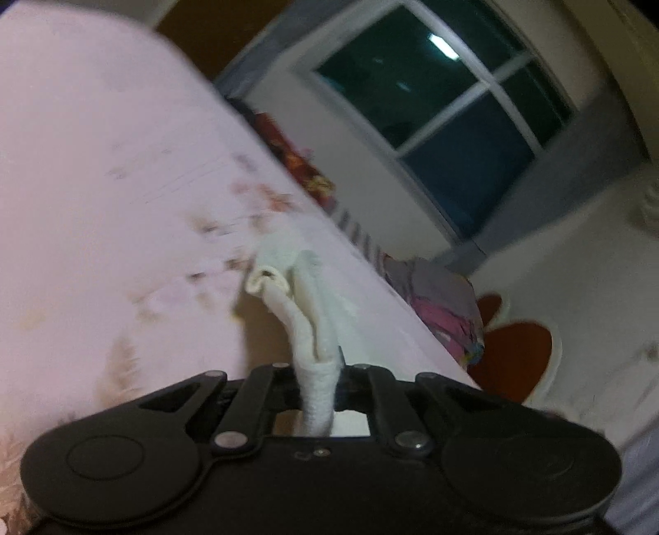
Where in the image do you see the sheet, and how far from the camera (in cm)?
103,205, 18 cm
